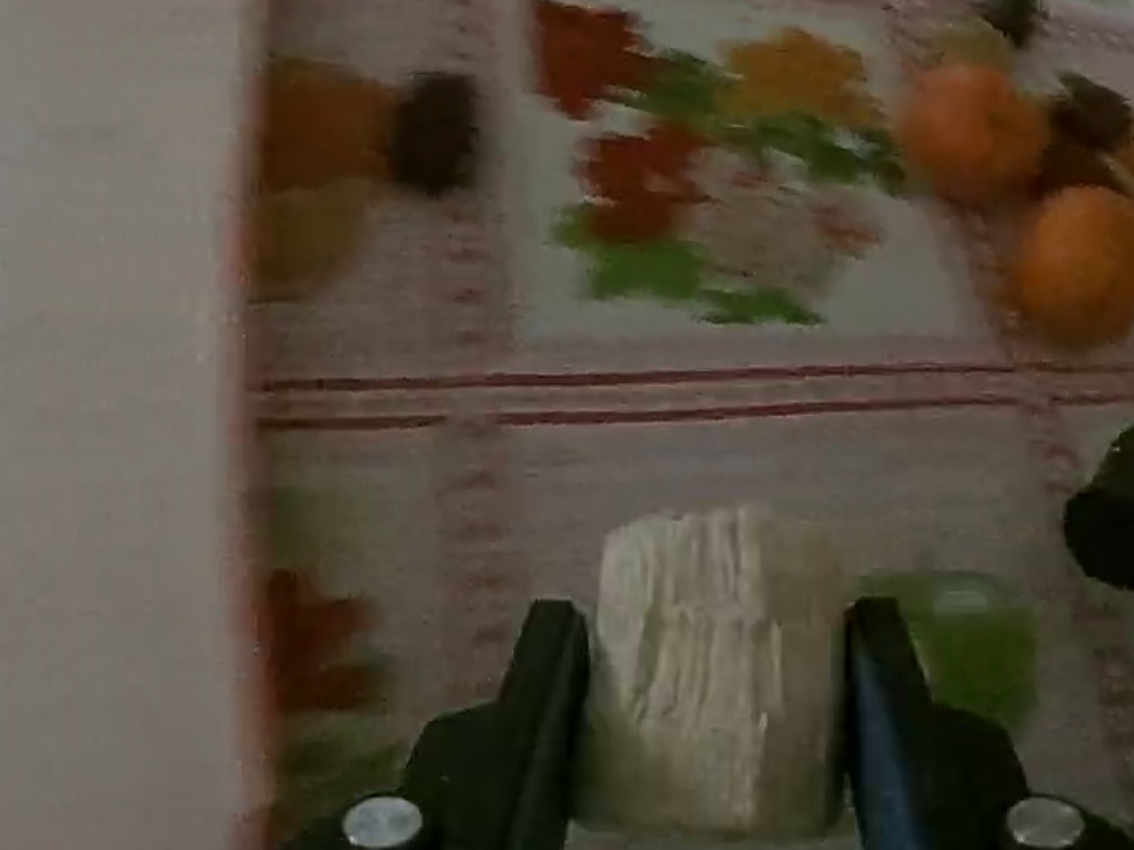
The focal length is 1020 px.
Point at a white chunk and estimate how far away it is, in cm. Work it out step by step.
Pixel: (718, 611)
Edge pixels: (596, 660), (839, 675)
Apparent size = √((839 − 596)² + (675 − 660)²) = 243 px
Real size ≈ 2.6 cm
Depth = focal length × real size ÷ apparent size = 1020 × 2.6 ÷ 243 = 10.9 cm
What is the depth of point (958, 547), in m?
0.195
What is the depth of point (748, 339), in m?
0.205
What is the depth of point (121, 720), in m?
0.135
